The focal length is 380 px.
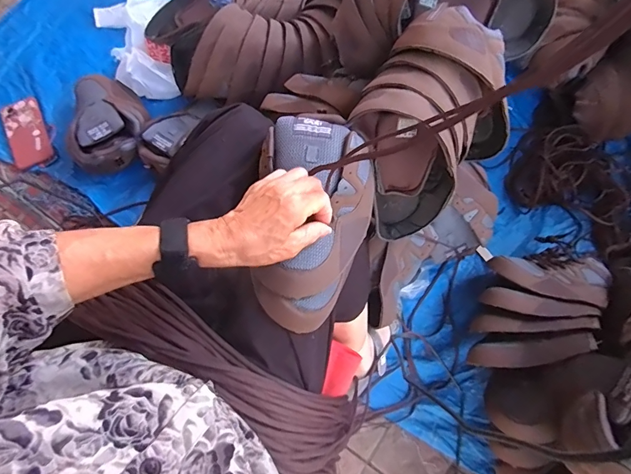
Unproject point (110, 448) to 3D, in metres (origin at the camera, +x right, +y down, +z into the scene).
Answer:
(-0.123, 0.126, 0.238)

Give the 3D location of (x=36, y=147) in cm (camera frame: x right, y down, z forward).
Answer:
(-61.1, -19.7, 83.0)

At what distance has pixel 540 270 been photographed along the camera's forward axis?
2.196 feet

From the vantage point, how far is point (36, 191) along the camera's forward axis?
0.823 m

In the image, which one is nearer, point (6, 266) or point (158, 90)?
point (6, 266)

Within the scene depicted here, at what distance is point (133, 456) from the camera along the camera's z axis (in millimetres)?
241

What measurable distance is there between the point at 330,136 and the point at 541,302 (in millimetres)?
464

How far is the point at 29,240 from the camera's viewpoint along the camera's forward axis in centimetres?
27.9

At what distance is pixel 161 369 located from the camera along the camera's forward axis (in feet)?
1.089

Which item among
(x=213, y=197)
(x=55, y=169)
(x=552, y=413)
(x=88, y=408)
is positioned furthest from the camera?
(x=55, y=169)

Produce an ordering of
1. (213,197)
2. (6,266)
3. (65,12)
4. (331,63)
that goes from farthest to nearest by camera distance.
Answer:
(65,12), (331,63), (213,197), (6,266)

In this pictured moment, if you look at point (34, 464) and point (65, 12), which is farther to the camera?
point (65, 12)

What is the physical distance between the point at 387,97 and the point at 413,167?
0.132m

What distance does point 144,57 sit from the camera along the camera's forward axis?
0.816 m

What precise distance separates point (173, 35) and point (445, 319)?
31.40 inches

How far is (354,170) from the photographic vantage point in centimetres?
41.4

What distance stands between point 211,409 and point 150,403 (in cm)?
4.1

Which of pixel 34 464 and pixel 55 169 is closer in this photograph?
pixel 34 464

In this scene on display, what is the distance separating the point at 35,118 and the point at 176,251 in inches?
31.71

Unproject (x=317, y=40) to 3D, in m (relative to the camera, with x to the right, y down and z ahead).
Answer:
(0.004, -0.363, 0.687)

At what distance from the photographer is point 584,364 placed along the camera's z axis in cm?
59.1

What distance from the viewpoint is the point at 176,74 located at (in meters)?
0.840

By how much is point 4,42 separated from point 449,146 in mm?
1072
